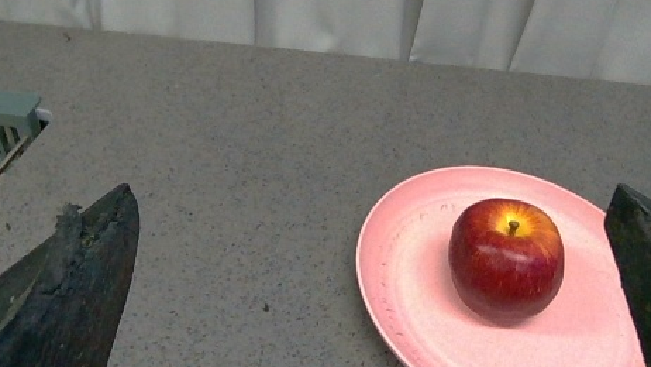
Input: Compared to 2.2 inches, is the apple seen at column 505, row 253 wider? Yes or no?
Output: Yes.
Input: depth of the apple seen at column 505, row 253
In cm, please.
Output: 36.6 centimeters or so.
